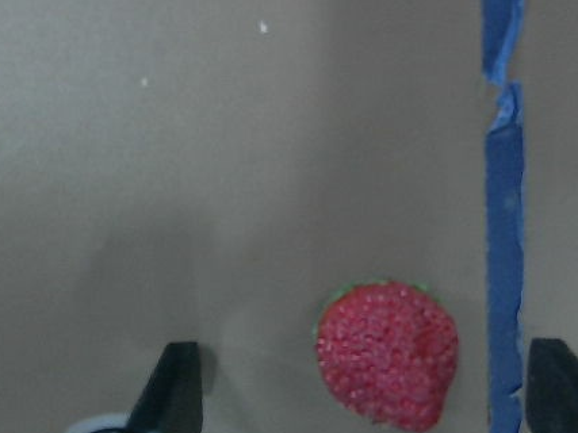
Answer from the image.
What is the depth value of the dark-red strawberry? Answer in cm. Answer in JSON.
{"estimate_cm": 14.0}
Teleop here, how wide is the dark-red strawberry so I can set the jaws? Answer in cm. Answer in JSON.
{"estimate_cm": 3.3}
